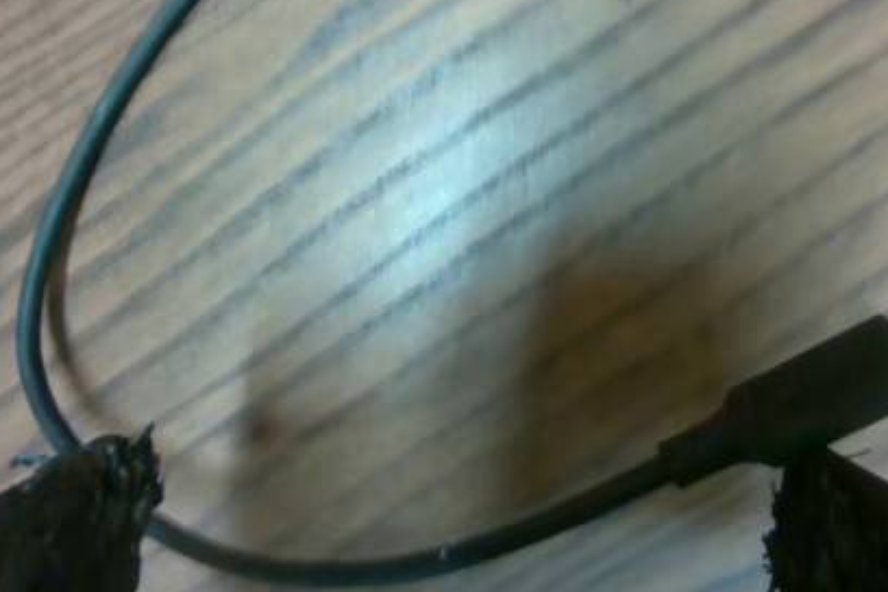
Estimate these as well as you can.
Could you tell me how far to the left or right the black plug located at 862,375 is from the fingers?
Right 0.048 meters.
